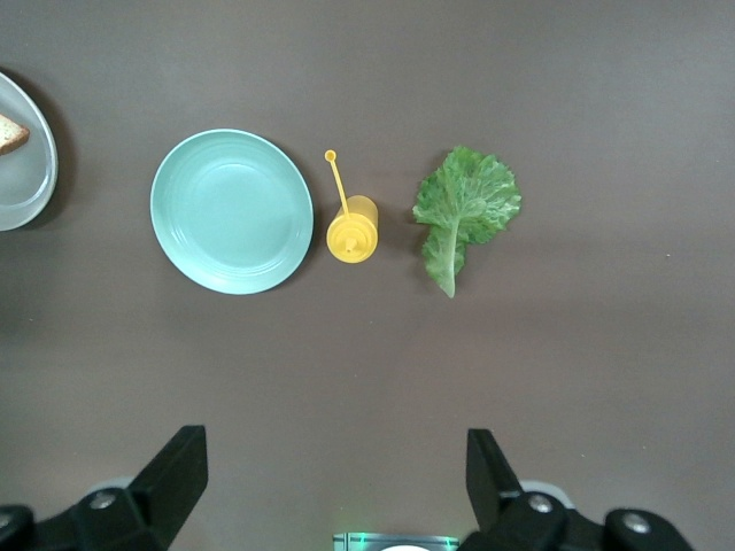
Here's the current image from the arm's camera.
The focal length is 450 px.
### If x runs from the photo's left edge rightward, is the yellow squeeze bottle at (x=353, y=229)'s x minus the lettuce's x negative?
yes

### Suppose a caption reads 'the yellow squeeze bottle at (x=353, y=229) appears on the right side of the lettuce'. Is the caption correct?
no

